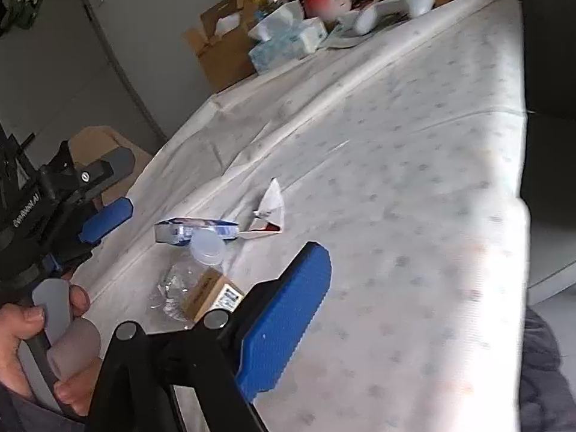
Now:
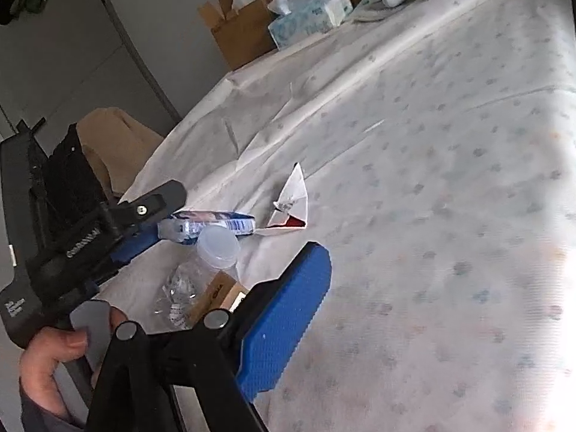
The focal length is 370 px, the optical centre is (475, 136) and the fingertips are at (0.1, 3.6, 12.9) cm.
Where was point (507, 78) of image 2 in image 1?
[454, 102]
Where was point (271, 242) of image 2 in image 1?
[252, 244]
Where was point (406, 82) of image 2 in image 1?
[369, 106]
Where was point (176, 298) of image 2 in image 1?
[170, 293]
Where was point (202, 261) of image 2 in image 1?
[193, 259]
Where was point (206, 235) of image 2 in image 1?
[197, 237]
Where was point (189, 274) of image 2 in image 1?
[181, 272]
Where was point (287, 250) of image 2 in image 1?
[266, 252]
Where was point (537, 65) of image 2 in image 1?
[481, 89]
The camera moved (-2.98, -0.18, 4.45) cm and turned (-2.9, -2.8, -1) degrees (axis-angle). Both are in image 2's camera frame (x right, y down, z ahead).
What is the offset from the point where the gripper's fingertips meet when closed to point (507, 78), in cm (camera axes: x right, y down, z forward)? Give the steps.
Match in image 1: (454, 102)
Lens distortion: small
With the camera's turn undone = (454, 102) rotated by (2.9, 2.8, 1) degrees = (473, 83)
Shift in x = 473 - 507 = -34 px
Pixels from centre = 473 - 475 = -2 px
Depth = (focal length * move right - pixels from centre * move ahead) / shift = (370 * (-2.98) - (-2) * 4.45) / (-34) = (-1102.6 - (-8.9)) / (-34) = -1093.7 / (-34) = 32.2 cm
Right of the camera = (x - centre x) * depth / focal length = (507 - 475) * 32.2 / 370 = 2.8 cm
Down from the camera = (y - centre y) * depth / focal length = (78 - 136) * 32.2 / 370 = -5.0 cm
Offset = (right, down, depth) - fingertips = (2.8, -5.0, 32.2) - (0.1, 3.6, 12.9) = (2.7, -8.6, 19.3) cm
Between the fingers? no
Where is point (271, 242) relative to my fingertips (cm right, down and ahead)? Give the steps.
Match in image 1: (252, 244)
Lens distortion: too large to triangulate
Depth by eye ~ 24.3 cm
Right of the camera ~ -15.6 cm
Down from the camera ~ 8.0 cm
Offset = (right, down, depth) - fingertips = (-15.6, 8.0, 24.3) - (0.1, 3.6, 12.9) = (-15.7, 4.4, 11.4) cm
Between the fingers? no
